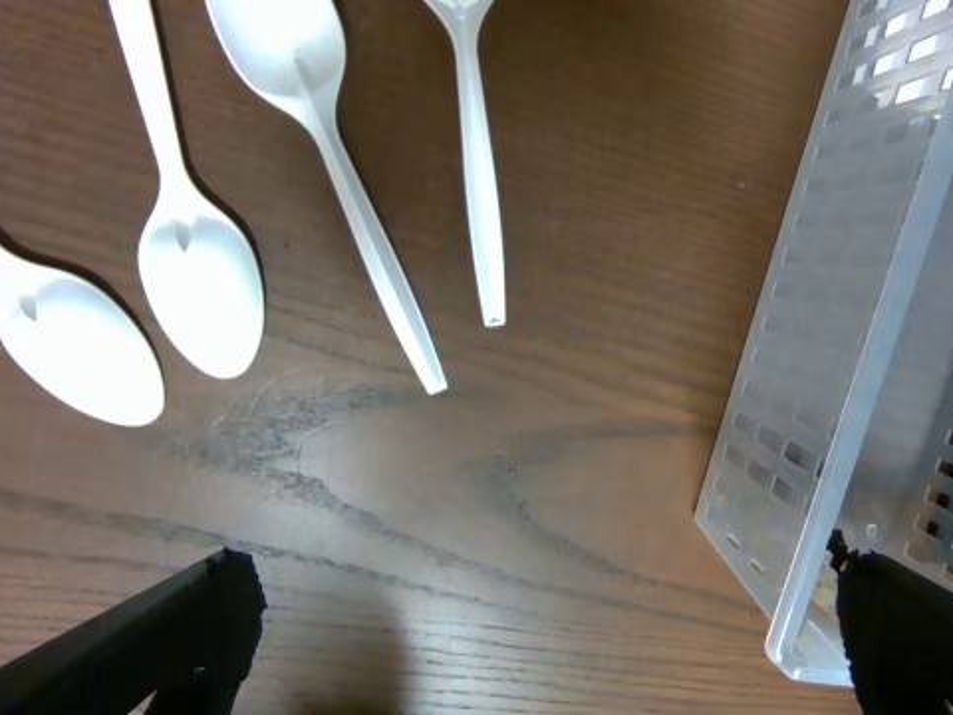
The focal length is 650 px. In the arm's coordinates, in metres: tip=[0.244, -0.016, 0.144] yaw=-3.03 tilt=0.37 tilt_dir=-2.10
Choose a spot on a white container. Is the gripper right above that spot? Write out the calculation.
White container: pixel (950, 406)
Where the gripper would land: (447, 380)
Error right in the picture ≈ 0.224 m
Error up in the picture ≈ -0.018 m
Picture right, in the arm's axes = (cos(yaw), sin(yaw)) = (cos(-3.03), sin(-3.03)) = (-0.994, -0.111)
Picture up, in the arm's axes = (-sin(yaw), cos(yaw)) = (0.111, -0.994)
Move = error right * picture right + error up * picture up = 0.224 * (-0.994, -0.111) + (-0.018) * (0.111, -0.994) = (-0.225, -0.007) m
Target = tip + move = (0.244, -0.016) + (-0.225, -0.007) = (0.019, -0.023) m
Length of the move = sqrt((-0.225)^2 + (-0.007)^2) = 0.225 m
Lined up (within 0.02 m)? 0.225 >= 0.02, so no
